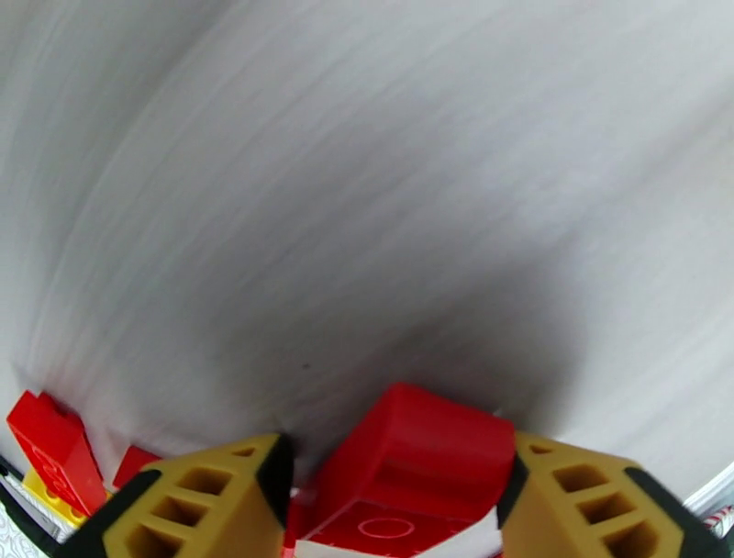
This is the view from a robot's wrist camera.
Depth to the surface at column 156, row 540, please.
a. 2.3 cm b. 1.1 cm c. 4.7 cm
c
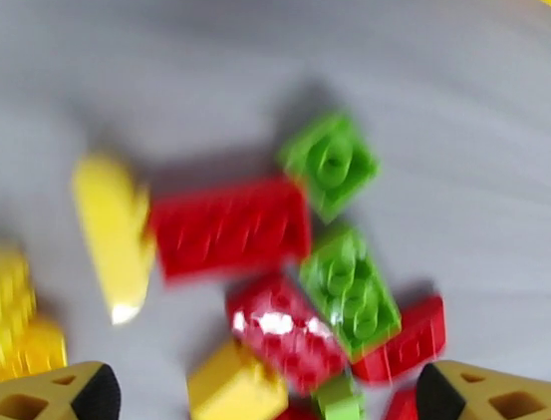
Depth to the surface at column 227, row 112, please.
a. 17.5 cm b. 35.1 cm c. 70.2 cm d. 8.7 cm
a
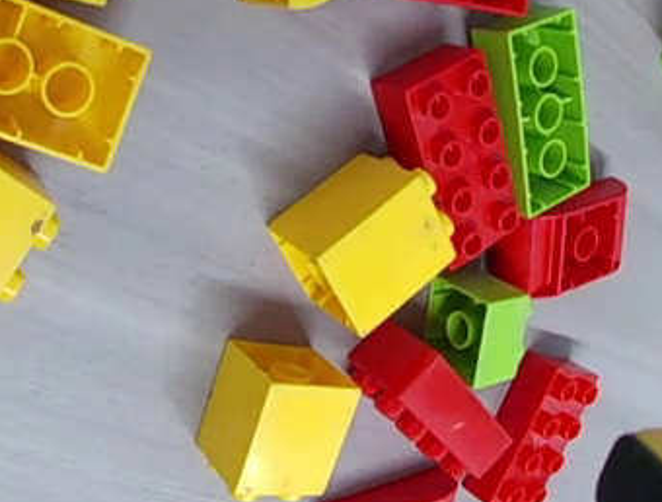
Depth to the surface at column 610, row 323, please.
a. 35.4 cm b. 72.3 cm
a
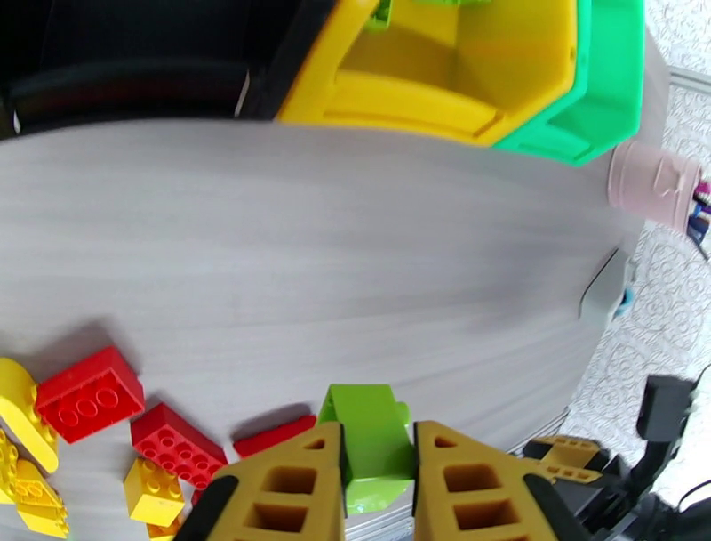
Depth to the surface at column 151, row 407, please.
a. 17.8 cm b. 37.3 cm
a
